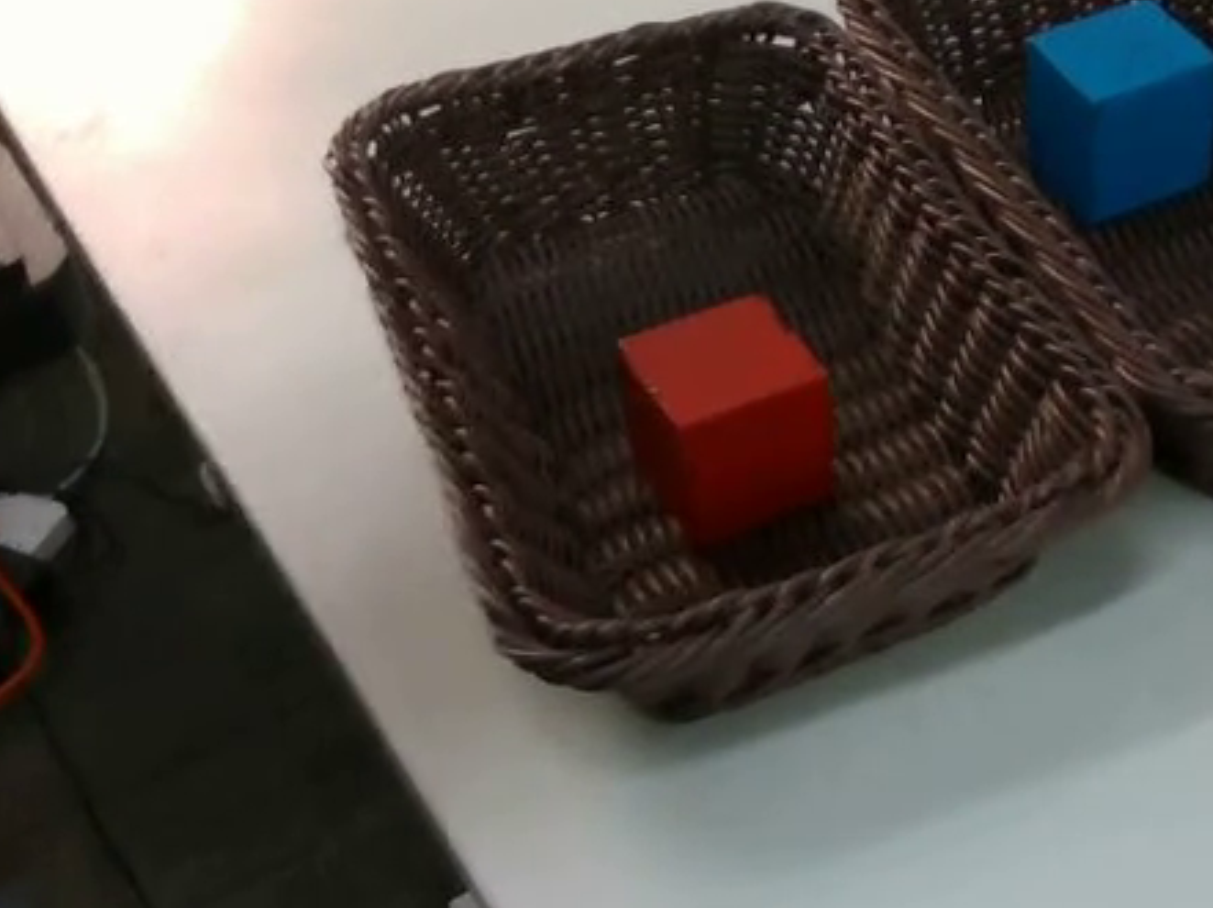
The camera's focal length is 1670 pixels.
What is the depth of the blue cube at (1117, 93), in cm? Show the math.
True span ≈ 7.0 cm
Edge pixels: (1092, 15), (1154, 203)
Span in pixels = √((1154 - 1092)² + (203 - 15)²) = 198 px
Depth = focal length · true span / span in pixels = 1670 · 7.0 / 198 = 59.0 cm
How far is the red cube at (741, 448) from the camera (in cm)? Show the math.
True span ≈ 6.7 cm
Edge pixels: (697, 316), (766, 522)
Span in pixels = √((766 - 697)² + (522 - 316)²) = 217 px
Depth = focal length · true span / span in pixels = 1670 · 6.7 / 217 = 51.6 cm
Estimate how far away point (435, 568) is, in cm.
53.3
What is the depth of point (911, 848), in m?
0.454
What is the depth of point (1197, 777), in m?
0.464
